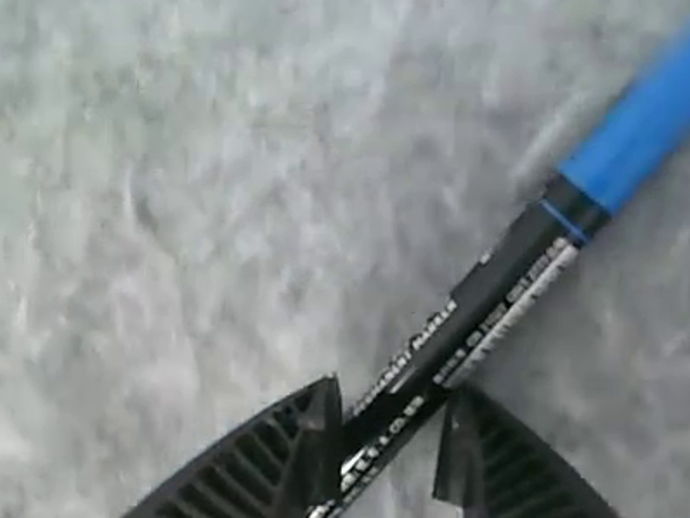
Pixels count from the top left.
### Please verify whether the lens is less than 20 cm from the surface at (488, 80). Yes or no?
Yes

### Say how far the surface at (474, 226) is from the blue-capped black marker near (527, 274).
1.3 cm

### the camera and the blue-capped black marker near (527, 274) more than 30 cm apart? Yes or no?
No

